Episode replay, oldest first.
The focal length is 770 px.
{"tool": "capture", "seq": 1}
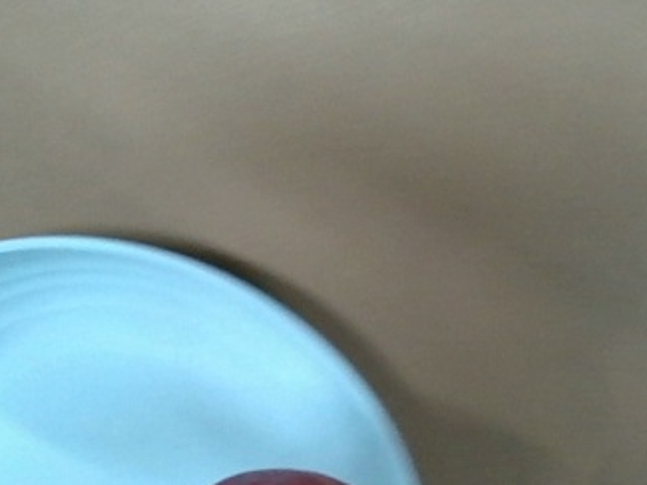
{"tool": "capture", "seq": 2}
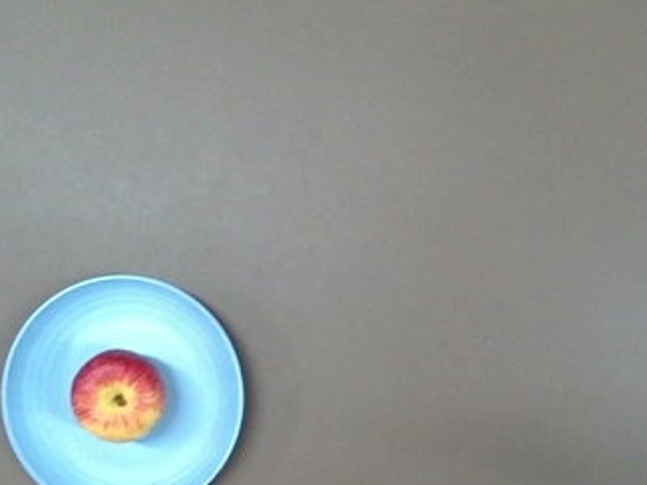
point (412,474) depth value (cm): 62.9
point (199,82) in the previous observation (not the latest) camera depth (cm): 22.1
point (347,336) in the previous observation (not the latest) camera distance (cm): 23.4
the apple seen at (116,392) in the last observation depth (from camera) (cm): 57.2
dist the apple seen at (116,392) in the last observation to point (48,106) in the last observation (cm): 25.9
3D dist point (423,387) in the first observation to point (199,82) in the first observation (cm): 11.1
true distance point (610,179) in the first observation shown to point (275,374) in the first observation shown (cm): 11.0
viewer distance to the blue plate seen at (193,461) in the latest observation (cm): 62.2
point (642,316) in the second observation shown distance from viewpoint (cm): 63.3
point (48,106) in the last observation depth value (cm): 66.9
